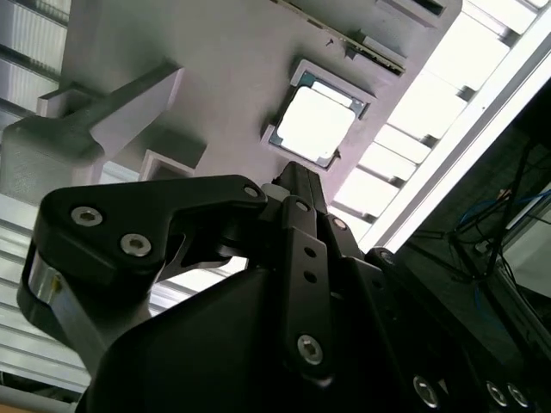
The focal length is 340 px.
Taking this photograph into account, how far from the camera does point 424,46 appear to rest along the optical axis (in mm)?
216

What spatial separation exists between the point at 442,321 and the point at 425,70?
0.622ft

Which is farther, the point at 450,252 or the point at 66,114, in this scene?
the point at 450,252

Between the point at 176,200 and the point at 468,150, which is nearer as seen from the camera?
the point at 176,200

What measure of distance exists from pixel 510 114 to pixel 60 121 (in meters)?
0.276

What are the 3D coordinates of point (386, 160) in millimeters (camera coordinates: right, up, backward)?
(88, 34, -266)

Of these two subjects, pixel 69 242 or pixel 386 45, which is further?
pixel 386 45

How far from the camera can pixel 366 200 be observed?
28.6cm

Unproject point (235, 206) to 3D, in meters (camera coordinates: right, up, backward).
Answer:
(-0.012, -0.001, -0.106)

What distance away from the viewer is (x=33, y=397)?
0.792m

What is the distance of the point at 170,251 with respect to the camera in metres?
0.096

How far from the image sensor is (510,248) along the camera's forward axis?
3.802 ft

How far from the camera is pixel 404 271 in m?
0.117

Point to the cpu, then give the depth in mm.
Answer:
(317, 123), 230 mm

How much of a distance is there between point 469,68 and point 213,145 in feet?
0.611

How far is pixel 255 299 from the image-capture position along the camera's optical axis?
7.8 cm

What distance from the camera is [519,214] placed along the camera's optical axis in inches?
38.36

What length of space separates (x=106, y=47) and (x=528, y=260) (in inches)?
56.09
